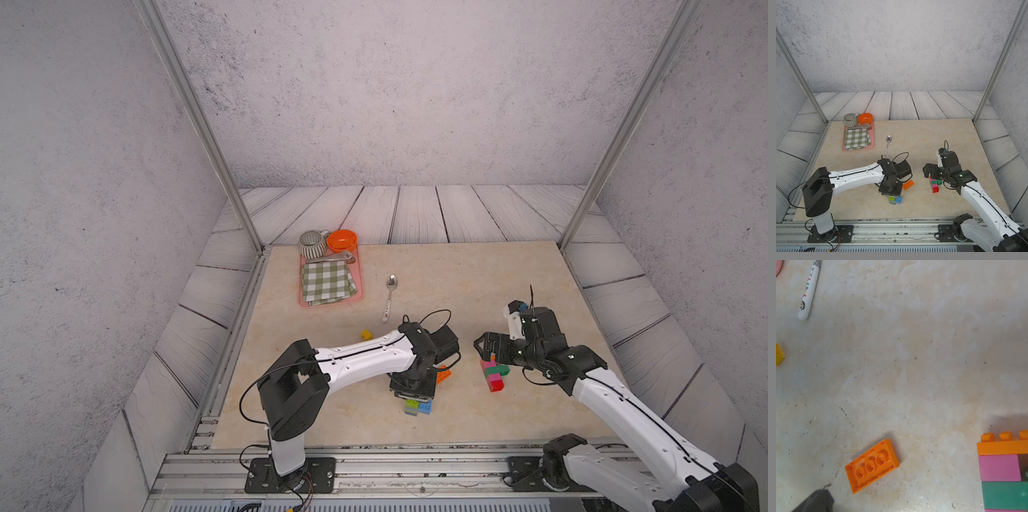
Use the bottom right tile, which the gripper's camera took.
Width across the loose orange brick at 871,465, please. 3.1 cm
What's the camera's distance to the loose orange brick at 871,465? 24.6 cm
